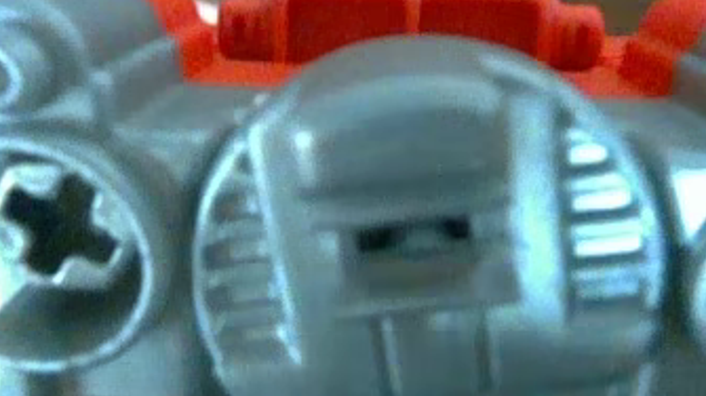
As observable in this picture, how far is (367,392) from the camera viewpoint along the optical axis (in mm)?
67

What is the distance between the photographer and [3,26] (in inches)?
2.43

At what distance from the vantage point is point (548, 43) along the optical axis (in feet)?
0.311

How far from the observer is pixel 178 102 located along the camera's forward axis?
71mm

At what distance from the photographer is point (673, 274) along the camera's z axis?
2.53 inches

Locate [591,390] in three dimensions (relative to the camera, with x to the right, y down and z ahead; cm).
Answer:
(2.4, 1.9, 6.9)

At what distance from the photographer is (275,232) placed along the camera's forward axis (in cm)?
6.1

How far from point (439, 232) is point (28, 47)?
0.041m

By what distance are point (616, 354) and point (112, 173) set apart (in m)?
0.049

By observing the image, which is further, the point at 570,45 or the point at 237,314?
the point at 570,45

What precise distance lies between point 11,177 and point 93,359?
1.9 cm

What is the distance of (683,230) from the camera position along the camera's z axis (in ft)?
0.207

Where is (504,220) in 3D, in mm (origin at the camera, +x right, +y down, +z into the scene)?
(13, 2, 60)

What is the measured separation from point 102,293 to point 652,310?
0.171ft

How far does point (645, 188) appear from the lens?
2.41 inches

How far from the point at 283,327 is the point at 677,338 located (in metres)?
0.037

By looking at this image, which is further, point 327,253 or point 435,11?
point 435,11

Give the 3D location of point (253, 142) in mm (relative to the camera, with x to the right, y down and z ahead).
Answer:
(-9, -5, 60)

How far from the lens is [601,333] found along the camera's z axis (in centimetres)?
6.4

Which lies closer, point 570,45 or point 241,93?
point 241,93
